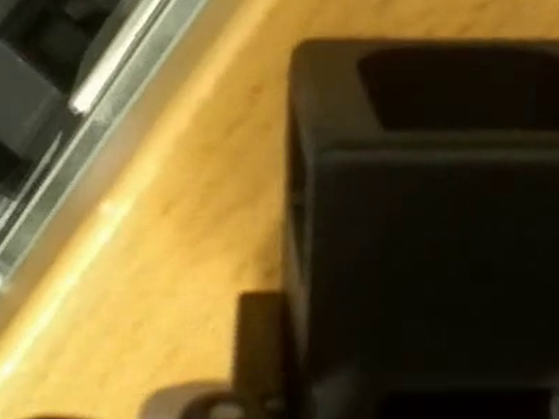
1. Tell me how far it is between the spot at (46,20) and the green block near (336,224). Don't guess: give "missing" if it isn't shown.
missing
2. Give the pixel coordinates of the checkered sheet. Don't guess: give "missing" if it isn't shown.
missing
3. Is the spot at (268,358) in excess of 8cm from the lens?
yep
4. Locate the hollow matte-black block and estimate the distance from the camera (cm). Don't guess: give "missing" if it isn't shown.
(499,262), 12.0cm
